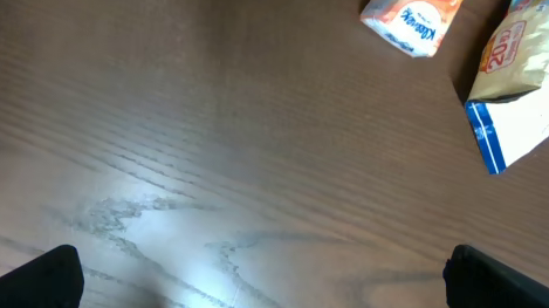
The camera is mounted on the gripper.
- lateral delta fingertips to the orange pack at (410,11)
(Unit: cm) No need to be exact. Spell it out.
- right: ten centimetres
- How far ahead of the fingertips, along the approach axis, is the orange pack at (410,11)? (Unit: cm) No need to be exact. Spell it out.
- nineteen centimetres
